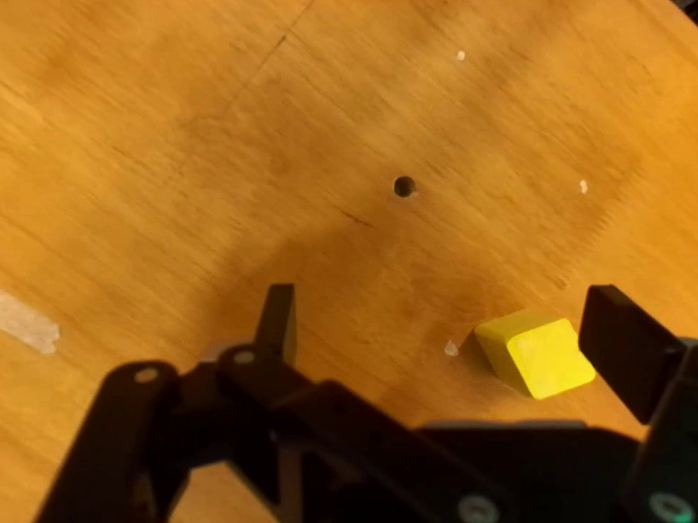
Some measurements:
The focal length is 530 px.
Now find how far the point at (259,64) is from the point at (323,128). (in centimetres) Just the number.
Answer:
4.0
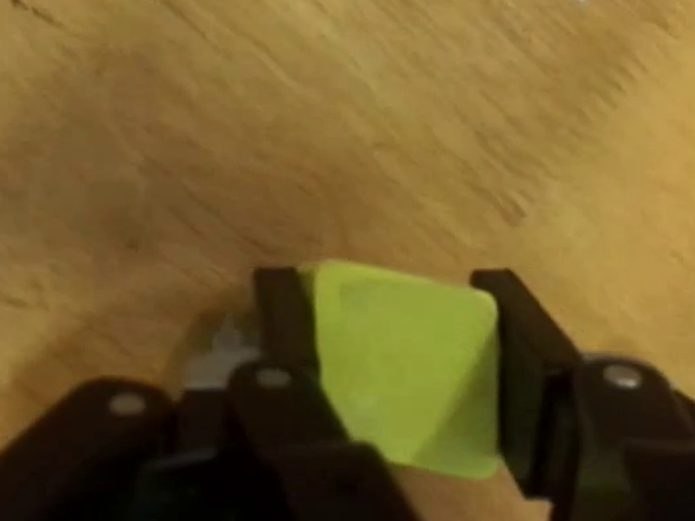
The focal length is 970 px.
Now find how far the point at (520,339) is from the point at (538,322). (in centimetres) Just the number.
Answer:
0.4
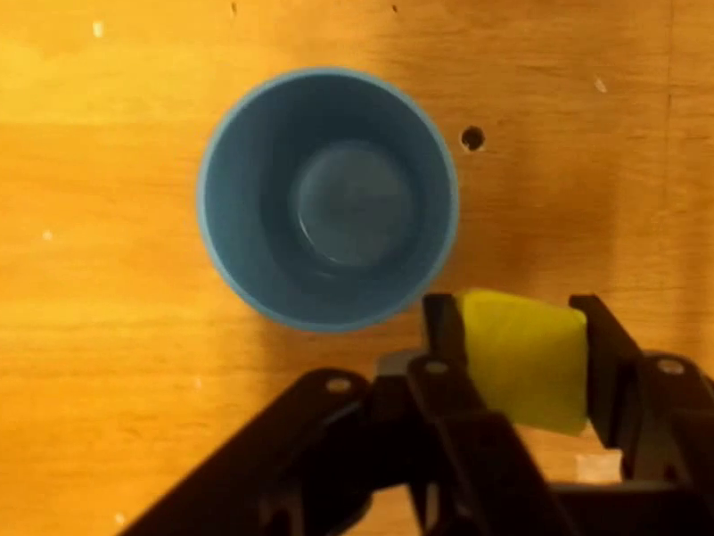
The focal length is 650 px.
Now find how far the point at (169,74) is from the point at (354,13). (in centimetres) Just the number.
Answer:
8.5
